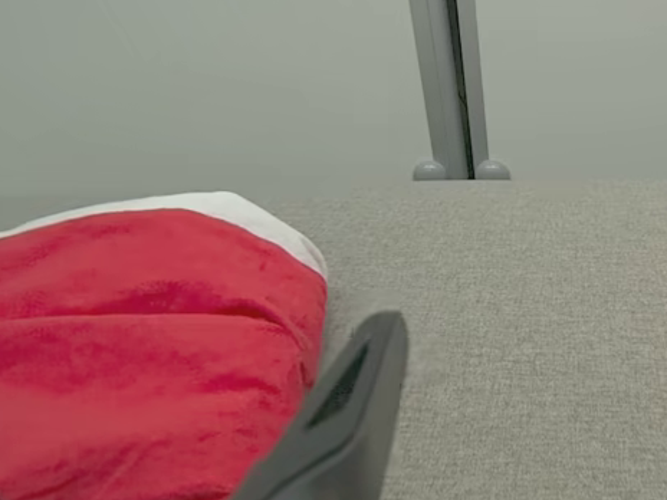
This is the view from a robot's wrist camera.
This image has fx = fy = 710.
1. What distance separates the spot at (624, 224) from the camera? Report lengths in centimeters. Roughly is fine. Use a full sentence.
The range from the camera to the spot at (624, 224) is 36 cm.
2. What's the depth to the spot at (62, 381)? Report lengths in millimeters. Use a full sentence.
Seen from the camera, the spot at (62, 381) lies at a depth of 244 mm.
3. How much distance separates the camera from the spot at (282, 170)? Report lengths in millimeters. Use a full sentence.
The distance between the lens and the spot at (282, 170) is 891 mm.
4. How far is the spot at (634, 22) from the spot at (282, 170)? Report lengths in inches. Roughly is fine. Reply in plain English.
Straight-line distance, the spot at (634, 22) to the spot at (282, 170): 17 in.
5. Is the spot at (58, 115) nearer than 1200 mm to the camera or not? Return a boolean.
True
